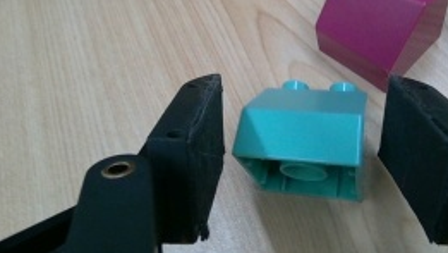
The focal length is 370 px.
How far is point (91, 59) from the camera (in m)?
0.167
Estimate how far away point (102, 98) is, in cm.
15.4
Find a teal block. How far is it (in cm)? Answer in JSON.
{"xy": [297, 141], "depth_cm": 9.1}
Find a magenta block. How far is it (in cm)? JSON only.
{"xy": [380, 24], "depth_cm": 11.6}
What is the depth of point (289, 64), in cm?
14.2
